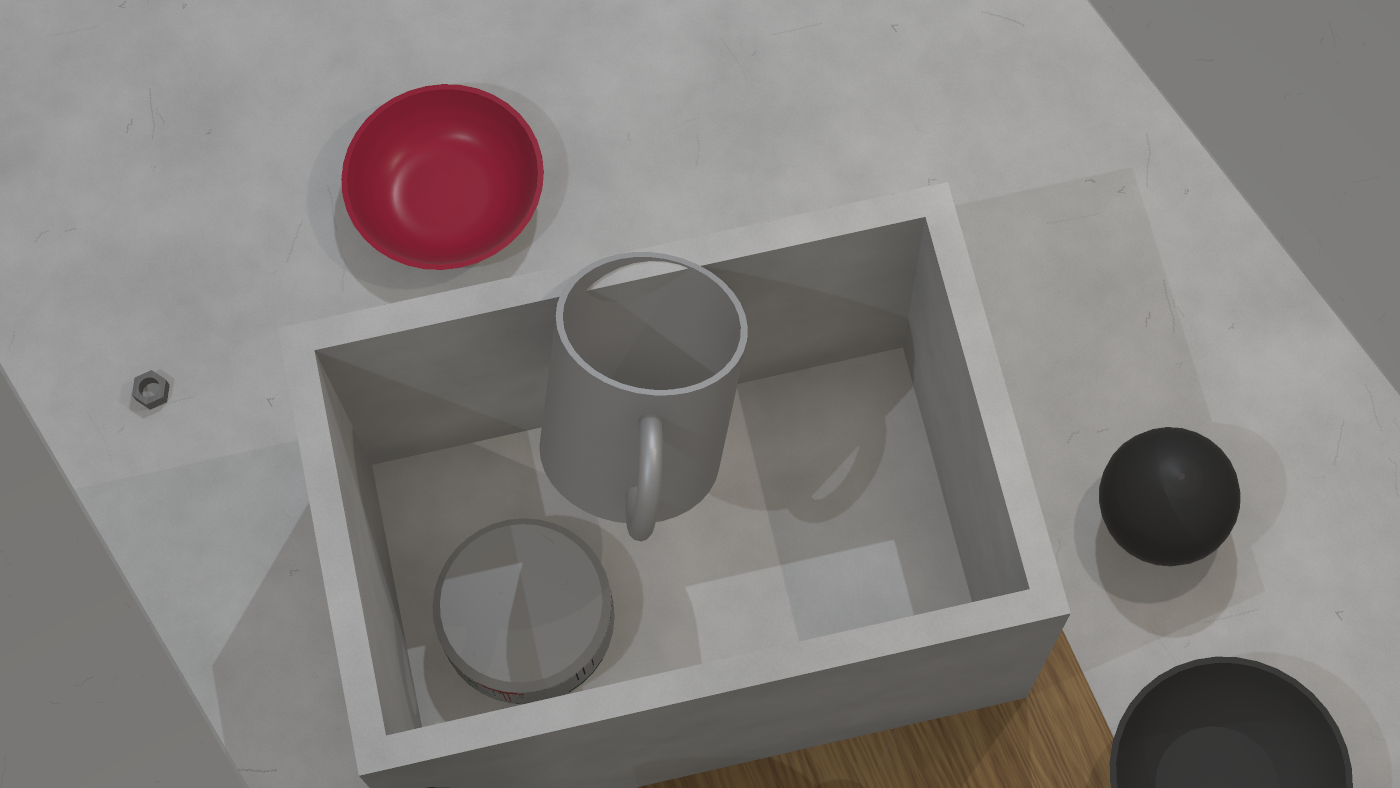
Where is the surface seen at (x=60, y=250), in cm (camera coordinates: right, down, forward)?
(-33.0, -7.4, 124.5)

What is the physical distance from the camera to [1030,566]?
1.004 metres

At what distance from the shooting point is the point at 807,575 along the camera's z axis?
117.7cm

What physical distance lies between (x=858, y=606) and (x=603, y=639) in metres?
0.128

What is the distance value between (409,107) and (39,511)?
3.345 feet

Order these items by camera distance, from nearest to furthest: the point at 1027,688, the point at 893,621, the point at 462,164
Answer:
1. the point at 893,621
2. the point at 1027,688
3. the point at 462,164

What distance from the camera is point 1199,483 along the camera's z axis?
1.124 m

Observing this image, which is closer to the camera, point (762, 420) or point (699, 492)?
point (699, 492)

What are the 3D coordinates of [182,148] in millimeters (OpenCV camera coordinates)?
(-271, -129, 1263)

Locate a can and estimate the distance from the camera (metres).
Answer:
(523, 610), 1.138 metres

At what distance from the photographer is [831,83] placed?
1.267m

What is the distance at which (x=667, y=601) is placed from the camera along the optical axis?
3.853 ft

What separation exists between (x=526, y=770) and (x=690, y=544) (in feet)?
0.578

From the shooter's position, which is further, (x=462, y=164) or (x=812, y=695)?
(x=462, y=164)

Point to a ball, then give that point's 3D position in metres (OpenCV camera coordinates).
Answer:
[1169, 496], at (0.219, 0.048, 1.123)

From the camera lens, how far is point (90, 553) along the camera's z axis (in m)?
2.120

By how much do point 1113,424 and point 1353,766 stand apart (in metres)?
0.201

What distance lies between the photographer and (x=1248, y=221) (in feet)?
4.058

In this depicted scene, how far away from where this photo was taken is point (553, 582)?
1.142 metres
